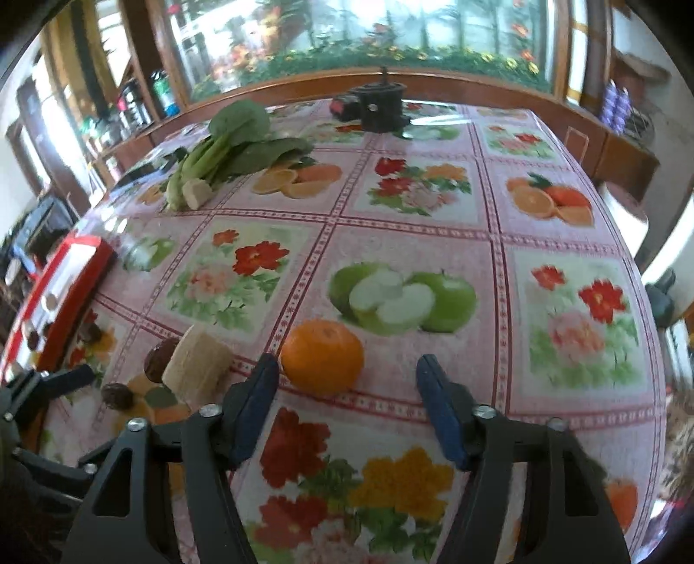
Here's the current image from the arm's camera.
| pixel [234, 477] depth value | 0.099 metres. |
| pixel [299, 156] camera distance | 0.269 metres. |
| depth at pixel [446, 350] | 0.125 metres. |
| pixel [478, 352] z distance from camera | 0.120 metres. |
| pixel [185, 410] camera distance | 0.121 metres. |
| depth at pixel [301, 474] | 0.100 metres. |
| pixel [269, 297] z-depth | 0.160 metres. |
